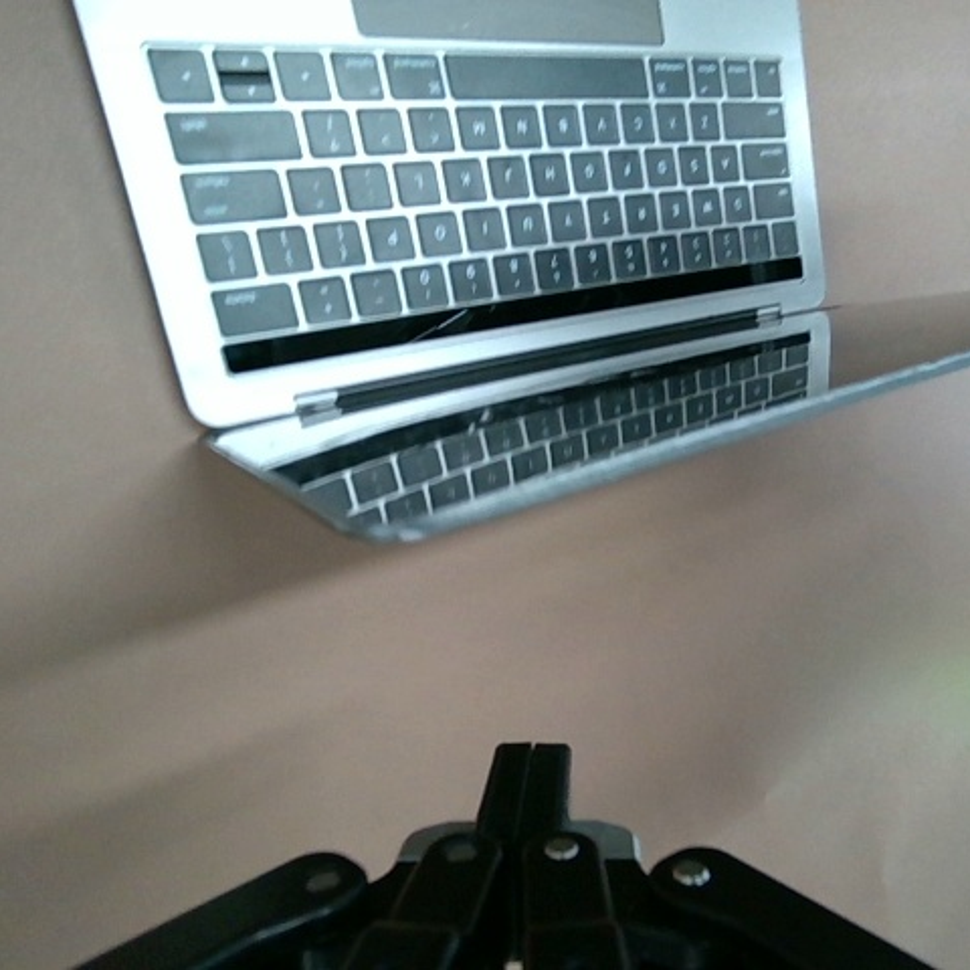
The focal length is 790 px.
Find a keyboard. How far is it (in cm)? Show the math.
Position in the image: (380, 197)
Endpoints: (462, 54), (508, 323)
Span in pixels = sqrt((508 - 462)**2 + (323 - 54)**2) = 273 px
Physical span ~ 10.1 cm
Distance = focal length * physical span / span in pixels = 790 * 10.1 / 273 = 29.2 cm
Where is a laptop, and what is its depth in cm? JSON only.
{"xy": [421, 213], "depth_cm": 29.2}
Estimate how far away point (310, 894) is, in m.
0.106
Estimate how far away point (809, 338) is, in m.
0.383
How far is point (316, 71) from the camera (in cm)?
26.7
